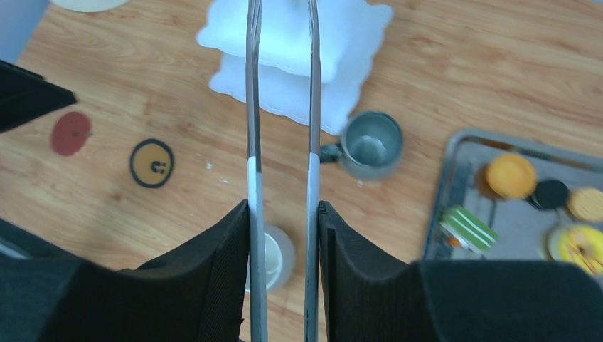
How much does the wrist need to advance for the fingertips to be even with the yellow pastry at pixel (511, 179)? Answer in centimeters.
Roughly 18.6cm ahead of the tips.

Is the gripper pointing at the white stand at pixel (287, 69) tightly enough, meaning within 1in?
no

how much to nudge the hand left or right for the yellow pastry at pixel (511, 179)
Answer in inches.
I'd say 12.1in to the right.

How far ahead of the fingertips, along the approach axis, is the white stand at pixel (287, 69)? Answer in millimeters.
Around 265mm to go.

